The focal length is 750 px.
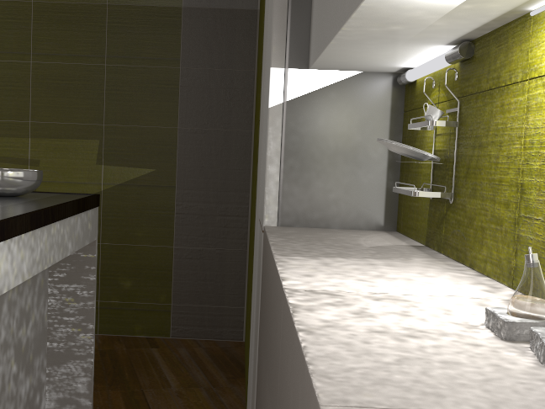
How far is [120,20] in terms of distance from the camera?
5128 millimetres

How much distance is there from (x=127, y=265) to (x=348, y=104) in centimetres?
304

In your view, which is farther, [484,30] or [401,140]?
[401,140]

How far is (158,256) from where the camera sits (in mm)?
5249

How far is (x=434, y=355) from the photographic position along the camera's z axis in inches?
38.0

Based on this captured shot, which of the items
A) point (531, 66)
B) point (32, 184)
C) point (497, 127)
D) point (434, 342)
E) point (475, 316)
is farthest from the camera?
point (32, 184)

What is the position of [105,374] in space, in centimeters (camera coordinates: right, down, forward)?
(-99, 101, 434)

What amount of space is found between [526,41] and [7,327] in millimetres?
1986

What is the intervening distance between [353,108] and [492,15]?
3.51ft

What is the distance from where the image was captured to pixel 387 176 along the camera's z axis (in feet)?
8.60

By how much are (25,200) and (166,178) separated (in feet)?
8.38

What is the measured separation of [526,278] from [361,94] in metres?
1.57

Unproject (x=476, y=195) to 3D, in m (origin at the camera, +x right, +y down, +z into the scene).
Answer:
(0.47, -0.02, 1.78)

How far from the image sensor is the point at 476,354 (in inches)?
38.7

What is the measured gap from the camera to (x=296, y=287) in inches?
55.6

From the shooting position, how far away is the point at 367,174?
103 inches

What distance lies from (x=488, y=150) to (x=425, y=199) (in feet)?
1.80

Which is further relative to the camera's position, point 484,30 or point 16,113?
point 16,113

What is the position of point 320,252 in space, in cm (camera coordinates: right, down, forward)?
(12, 13, 194)

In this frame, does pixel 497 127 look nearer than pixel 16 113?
Yes

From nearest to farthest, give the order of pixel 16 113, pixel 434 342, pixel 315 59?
pixel 434 342, pixel 315 59, pixel 16 113

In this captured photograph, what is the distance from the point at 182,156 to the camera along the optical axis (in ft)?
17.1

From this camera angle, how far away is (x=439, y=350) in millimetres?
993
